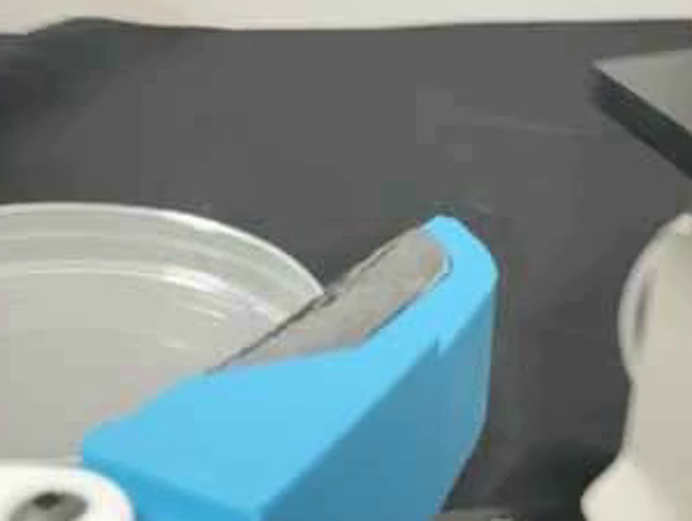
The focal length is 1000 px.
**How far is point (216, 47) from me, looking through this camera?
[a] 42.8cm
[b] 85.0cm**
b

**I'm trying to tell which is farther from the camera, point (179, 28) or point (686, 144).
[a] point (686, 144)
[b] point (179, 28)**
b

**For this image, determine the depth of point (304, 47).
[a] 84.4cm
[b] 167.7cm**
a

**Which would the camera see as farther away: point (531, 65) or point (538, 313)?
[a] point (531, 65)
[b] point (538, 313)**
a

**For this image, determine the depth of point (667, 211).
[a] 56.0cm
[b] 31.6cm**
a

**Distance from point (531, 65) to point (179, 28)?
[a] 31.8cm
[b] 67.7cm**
a

